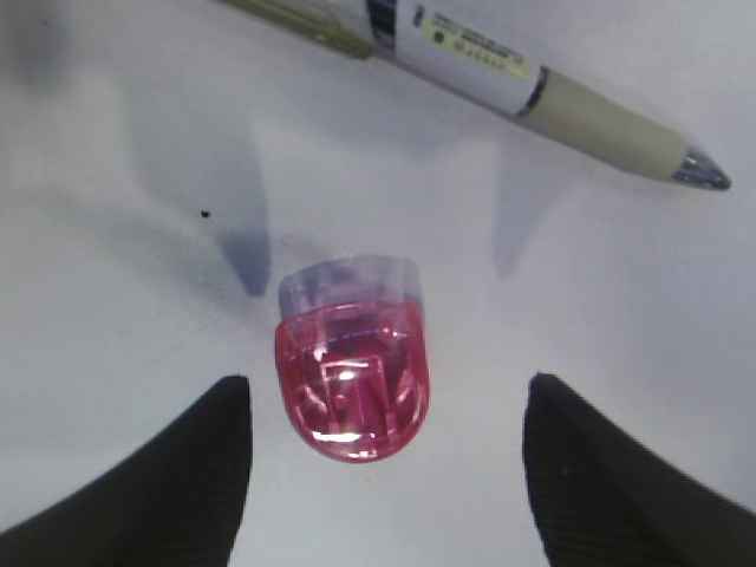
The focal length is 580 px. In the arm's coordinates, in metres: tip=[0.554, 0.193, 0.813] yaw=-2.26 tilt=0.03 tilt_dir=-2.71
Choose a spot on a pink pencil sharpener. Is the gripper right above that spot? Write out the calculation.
Pink pencil sharpener: pixel (350, 343)
Where the gripper would land: (386, 363)
Gap right in the image: about -0.009 m
Gap up in the image: about 0.005 m
Image right, in the arm's axes = (cos(yaw), sin(yaw)) = (cos(-2.26), sin(-2.26)) = (-0.636, -0.772)
Image up, in the arm's axes = (-sin(yaw), cos(yaw)) = (0.772, -0.636)
Move = gap right * image right + gap up * image up = -0.009 * (-0.636, -0.772) + 0.005 * (0.772, -0.636) = (0.010, 0.004) m
Goal = tip + move = (0.554, 0.193) + (0.010, 0.004) = (0.564, 0.197) m
Length of the move = sqrt(0.010^2 + 0.004^2) = 0.011 m
Lined up (within 0.02 m)? 0.011 < 0.02, so yes
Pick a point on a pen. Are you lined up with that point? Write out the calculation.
Pen: pixel (416, 36)
Where the gripper would land: (386, 363)
Gap right in the image: about 0.004 m
Gap up in the image: about 0.073 m
Image right, in the arm's axes = (cos(yaw), sin(yaw)) = (cos(-2.26), sin(-2.26)) = (-0.636, -0.772)
Image up, in the arm's axes = (-sin(yaw), cos(yaw)) = (0.772, -0.636)
Move = gap right * image right + gap up * image up = 0.004 * (-0.636, -0.772) + 0.073 * (0.772, -0.636) = (0.054, -0.050) m
Goal = tip + move = (0.554, 0.193) + (0.054, -0.050) = (0.608, 0.143) m
Length of the move = sqrt(0.054^2 + (-0.050)^2) = 0.074 m
Lined up (within 0.02 m)? 0.074 >= 0.02, so no
